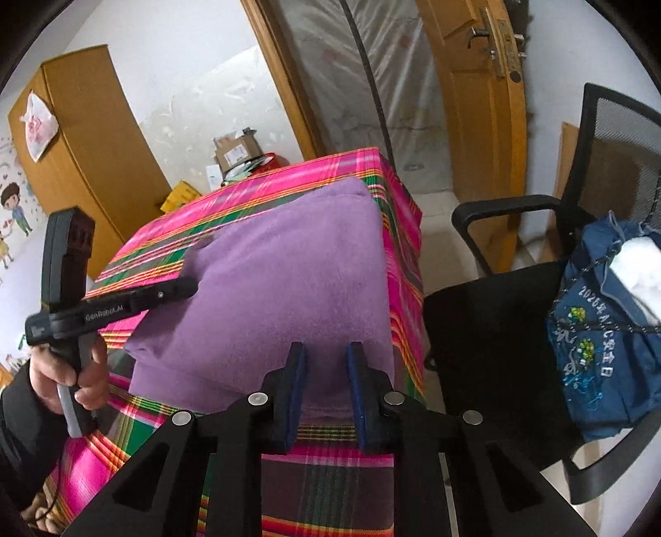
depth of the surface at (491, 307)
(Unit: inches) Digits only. 17.7
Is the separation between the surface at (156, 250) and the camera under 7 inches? no
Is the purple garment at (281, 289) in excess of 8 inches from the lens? no
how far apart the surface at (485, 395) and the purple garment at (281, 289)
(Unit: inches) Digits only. 15.7
